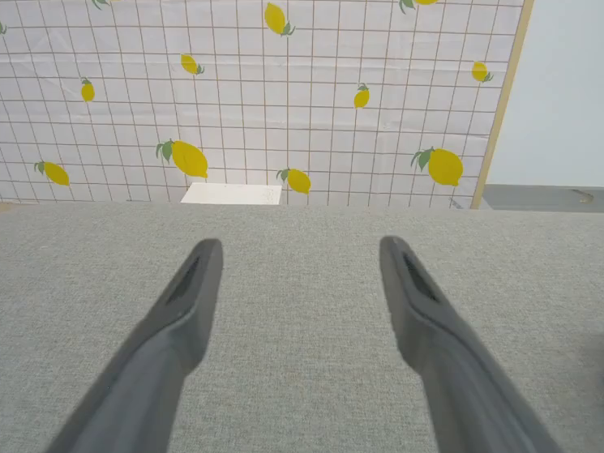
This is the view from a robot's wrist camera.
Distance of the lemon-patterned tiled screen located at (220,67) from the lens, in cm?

Estimated at 83.0cm.

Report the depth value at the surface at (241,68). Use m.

Roughly 0.832m.

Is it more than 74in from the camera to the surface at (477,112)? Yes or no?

no

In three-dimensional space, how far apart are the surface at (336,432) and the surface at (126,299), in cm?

About 18.2cm.

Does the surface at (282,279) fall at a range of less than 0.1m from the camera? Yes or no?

no

